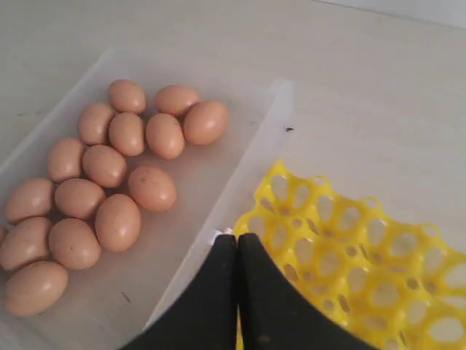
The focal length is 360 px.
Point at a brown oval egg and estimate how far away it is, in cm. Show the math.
Pixel: (119, 215)
Edges: (100, 206), (135, 241)
Span in the image = sqrt((135 - 100)^2 + (241 - 206)^2) = 49 px
Real span: about 4.9 cm
Depth = focal length * real span / span in the image = 360 * 4.9 / 49 = 36.0 cm
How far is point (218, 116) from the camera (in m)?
0.392
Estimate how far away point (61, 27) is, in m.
0.586
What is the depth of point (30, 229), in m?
0.354
